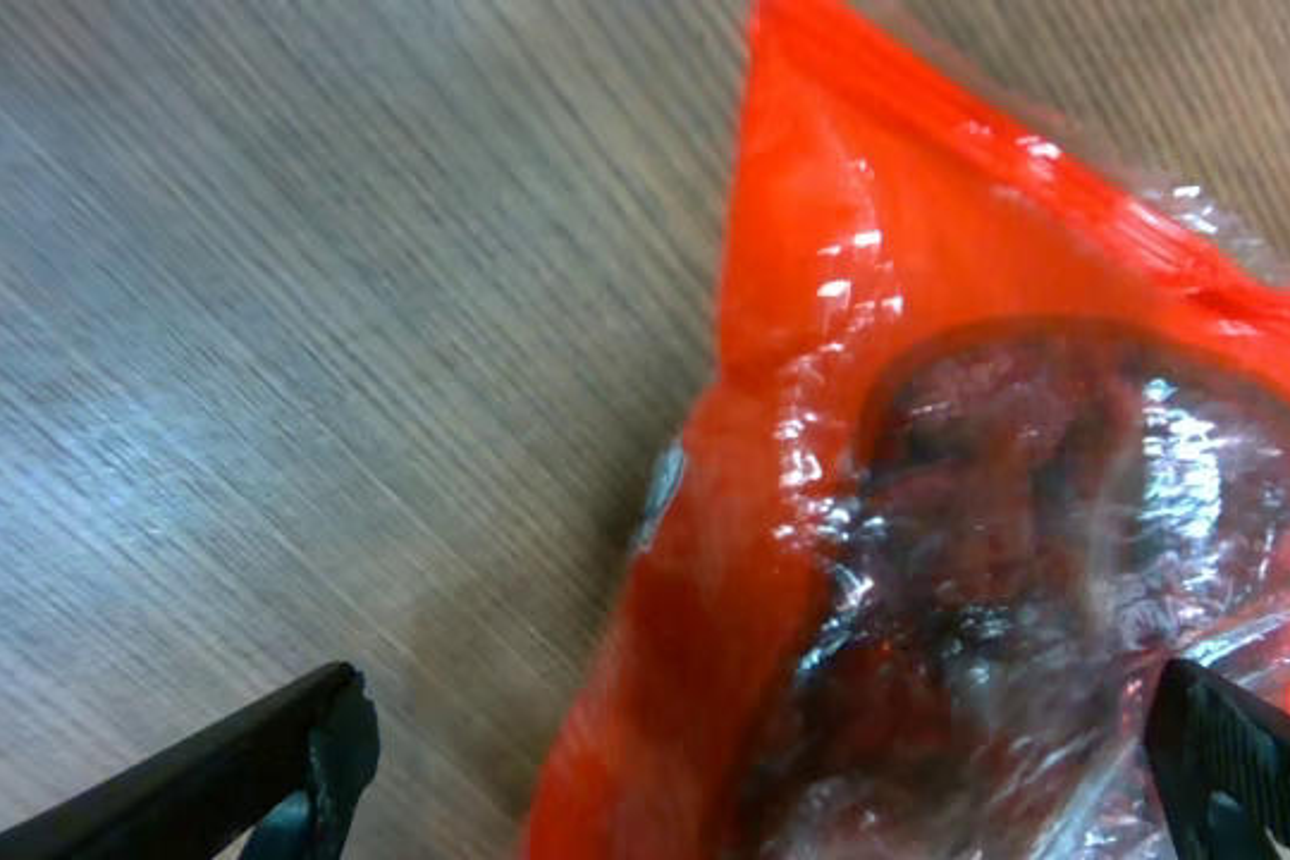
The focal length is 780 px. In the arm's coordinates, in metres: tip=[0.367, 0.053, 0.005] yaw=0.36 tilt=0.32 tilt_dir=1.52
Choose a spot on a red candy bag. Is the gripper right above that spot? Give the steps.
Red candy bag: at (1064, 457)
Where the gripper would land: (749, 682)
Offset right in the picture ≈ 0.043 m
Offset up in the picture ≈ 0.029 m
Picture right, in the arm's axes = (cos(yaw), sin(yaw)) = (cos(0.36), sin(0.36)) = (0.936, 0.352)
Picture up, in the arm's axes = (-sin(yaw), cos(yaw)) = (-0.352, 0.936)
Move = offset right · picture right + offset up · picture up = 0.043 · (0.936, 0.352) + 0.029 · (-0.352, 0.936) = (0.030, 0.042) m
New position = tip + move = (0.367, 0.053) + (0.030, 0.042) = (0.397, 0.095) m
Length of the move = √(0.030² + 0.042²) = 0.052 m
Lined up (within 0.02 m)? 0.052 ≥ 0.02, so no
